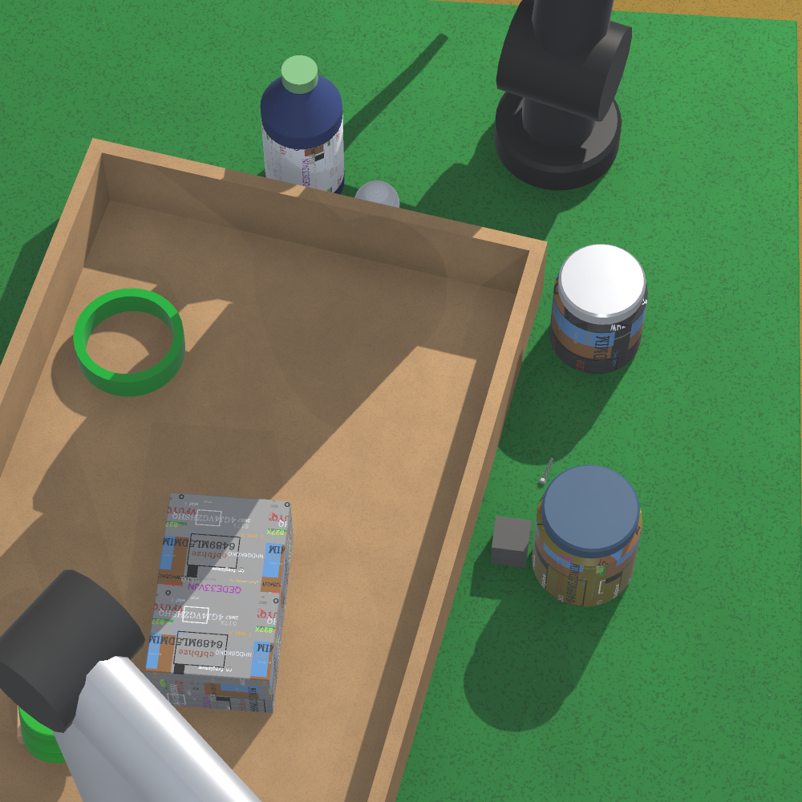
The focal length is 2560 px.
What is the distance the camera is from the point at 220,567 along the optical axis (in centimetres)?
199.9

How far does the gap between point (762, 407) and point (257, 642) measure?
485 mm

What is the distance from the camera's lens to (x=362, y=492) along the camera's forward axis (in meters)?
2.105

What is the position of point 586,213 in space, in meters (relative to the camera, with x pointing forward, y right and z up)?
(2.244, 0.162, 0.164)

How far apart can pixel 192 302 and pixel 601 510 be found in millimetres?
427

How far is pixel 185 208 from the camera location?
2226 millimetres

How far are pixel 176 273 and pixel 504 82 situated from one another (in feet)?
1.072

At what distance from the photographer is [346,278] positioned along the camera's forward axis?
220.7 cm

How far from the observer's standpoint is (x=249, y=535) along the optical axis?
79.26 inches

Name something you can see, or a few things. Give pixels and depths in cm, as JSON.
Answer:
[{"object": "box", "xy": [220, 601], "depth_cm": 198.5}]

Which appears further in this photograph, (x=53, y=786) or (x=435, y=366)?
(x=435, y=366)

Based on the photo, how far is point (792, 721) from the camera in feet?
6.593

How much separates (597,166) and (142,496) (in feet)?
1.625

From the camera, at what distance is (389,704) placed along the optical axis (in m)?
2.013

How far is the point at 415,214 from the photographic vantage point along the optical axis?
2153 millimetres

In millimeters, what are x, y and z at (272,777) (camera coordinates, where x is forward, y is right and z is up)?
(1983, -100, -291)

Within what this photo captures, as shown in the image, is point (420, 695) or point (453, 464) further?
point (453, 464)

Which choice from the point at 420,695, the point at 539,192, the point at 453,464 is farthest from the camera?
the point at 539,192
